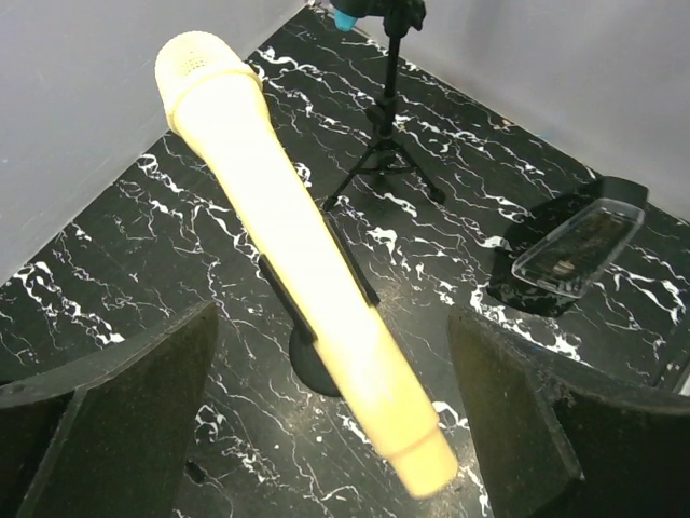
<question>How far ahead of your fingertips is the tripod stand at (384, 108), counting only the way the gripper faces?
(A) 322mm
(B) 540mm</question>
<answer>A</answer>
<question>I need to line up with the cream microphone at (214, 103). How far sideways?
(A) left 53mm
(B) right 53mm</question>
<answer>A</answer>
<question>The cream microphone — how far ahead of the fingertips along the approach axis?
(A) 51mm
(B) 166mm
(C) 92mm</question>
<answer>C</answer>
<question>How far laterally do the gripper fingers have to travel to be aligned with the tripod stand?
(A) left 50mm
(B) right 50mm</question>
<answer>B</answer>
